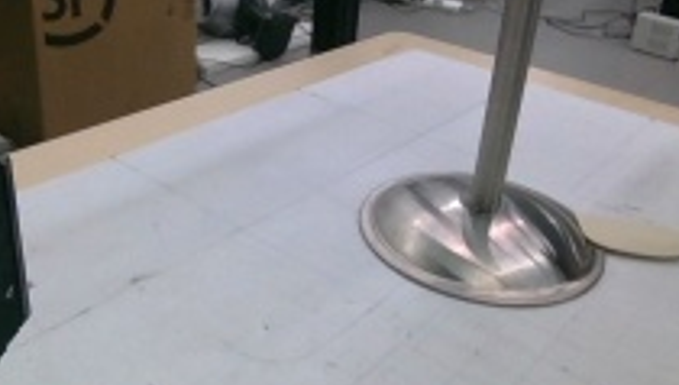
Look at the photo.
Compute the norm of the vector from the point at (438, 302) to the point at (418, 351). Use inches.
1.7 inches
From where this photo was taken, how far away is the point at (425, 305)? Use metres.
0.384 metres
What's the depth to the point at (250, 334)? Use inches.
13.7 inches
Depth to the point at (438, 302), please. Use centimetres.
38.7 centimetres
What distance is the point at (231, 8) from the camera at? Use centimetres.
265.4 centimetres
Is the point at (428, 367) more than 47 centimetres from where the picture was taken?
no
